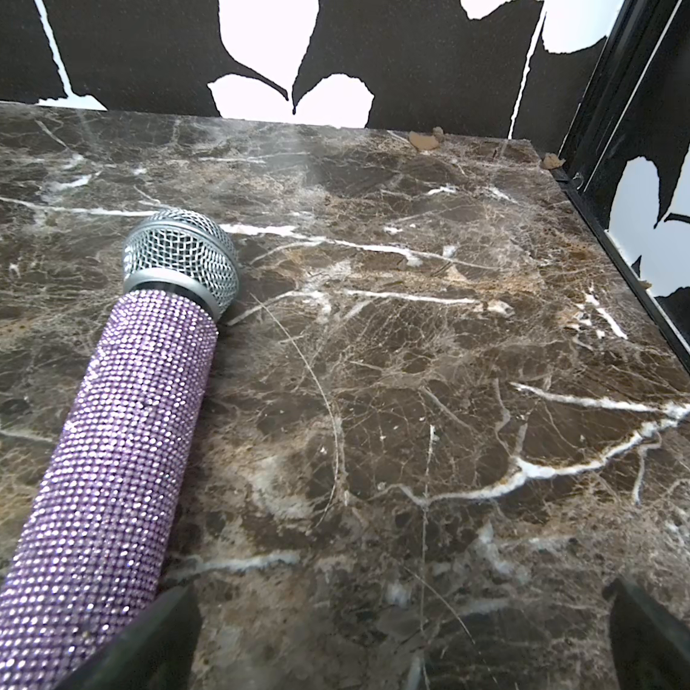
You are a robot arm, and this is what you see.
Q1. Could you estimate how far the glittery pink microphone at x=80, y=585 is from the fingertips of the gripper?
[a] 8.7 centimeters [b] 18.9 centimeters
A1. [a] 8.7 centimeters

